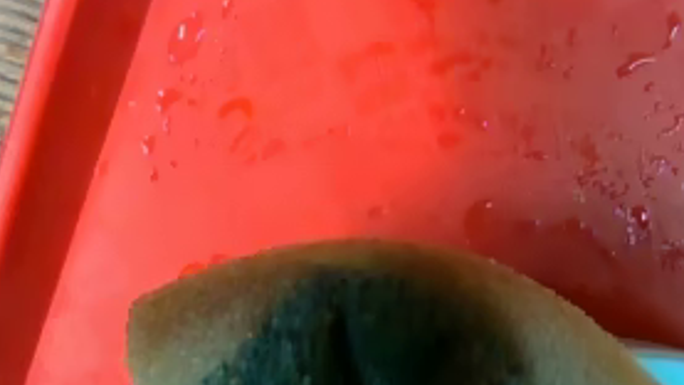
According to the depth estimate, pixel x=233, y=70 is 6 in from the camera.
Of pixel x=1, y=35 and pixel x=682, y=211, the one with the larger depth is pixel x=682, y=211.
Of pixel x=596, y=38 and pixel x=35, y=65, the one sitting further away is pixel x=596, y=38.
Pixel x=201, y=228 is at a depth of 6 in.
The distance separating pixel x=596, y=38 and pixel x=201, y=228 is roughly 3 in.
